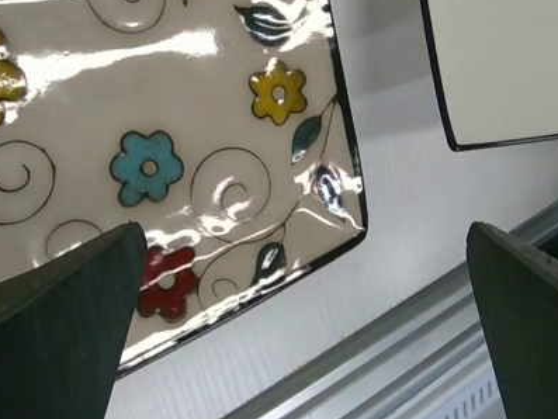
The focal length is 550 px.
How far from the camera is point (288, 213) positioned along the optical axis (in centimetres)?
31.1

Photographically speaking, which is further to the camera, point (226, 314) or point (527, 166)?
point (527, 166)

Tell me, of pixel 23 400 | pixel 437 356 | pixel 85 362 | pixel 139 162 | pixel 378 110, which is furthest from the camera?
pixel 437 356

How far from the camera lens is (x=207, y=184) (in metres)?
0.284

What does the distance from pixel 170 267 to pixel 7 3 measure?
138mm

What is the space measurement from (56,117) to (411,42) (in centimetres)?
23.2

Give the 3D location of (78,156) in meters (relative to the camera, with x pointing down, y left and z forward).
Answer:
(-0.024, 0.089, 0.249)

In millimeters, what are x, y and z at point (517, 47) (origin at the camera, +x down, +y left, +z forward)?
(-92, -135, 299)

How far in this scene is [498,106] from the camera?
0.296 m

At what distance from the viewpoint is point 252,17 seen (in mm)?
276

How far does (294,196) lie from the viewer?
1.021 feet

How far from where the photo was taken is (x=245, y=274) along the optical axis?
302 mm

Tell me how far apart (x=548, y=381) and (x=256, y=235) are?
214 mm

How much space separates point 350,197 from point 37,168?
0.171 meters

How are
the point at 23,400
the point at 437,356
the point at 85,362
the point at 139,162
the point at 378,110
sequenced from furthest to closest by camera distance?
the point at 437,356
the point at 378,110
the point at 139,162
the point at 85,362
the point at 23,400

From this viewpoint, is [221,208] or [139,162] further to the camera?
[221,208]

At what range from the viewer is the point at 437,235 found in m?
0.413

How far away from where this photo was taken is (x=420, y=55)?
0.367 meters

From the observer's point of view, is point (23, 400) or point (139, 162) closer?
point (23, 400)

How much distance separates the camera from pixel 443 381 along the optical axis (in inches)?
17.71

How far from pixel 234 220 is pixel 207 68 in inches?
3.15

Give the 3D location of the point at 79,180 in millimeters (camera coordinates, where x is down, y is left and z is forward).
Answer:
(-13, 89, 251)

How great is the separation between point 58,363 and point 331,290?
10.94 inches
